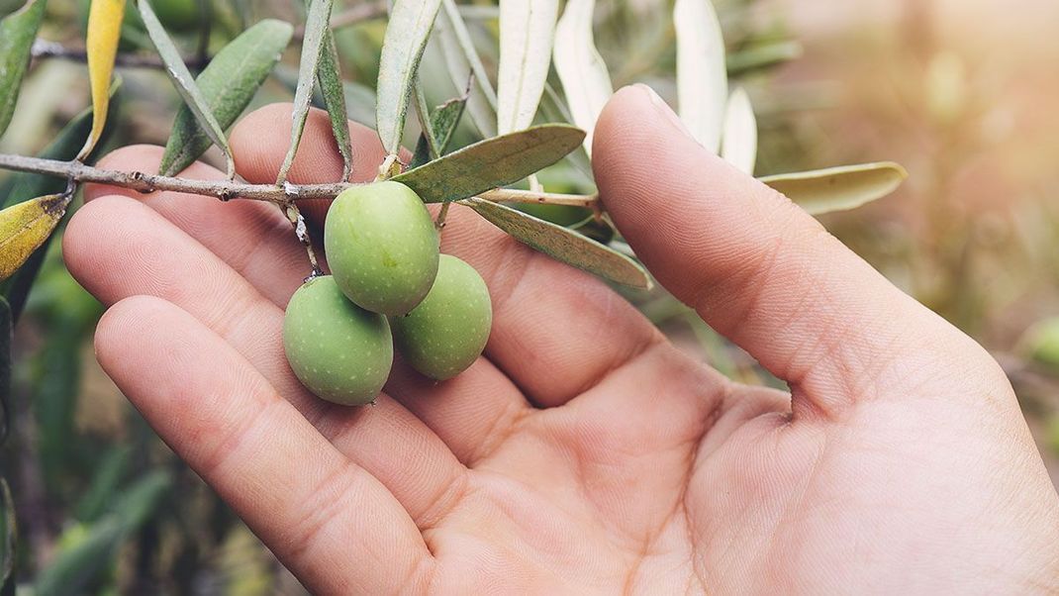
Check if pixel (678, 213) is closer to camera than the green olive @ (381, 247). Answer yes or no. no
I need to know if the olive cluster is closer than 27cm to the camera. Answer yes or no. yes
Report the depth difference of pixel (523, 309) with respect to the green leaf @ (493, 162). approximately 6.5cm
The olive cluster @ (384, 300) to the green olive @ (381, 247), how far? approximately 0.9cm
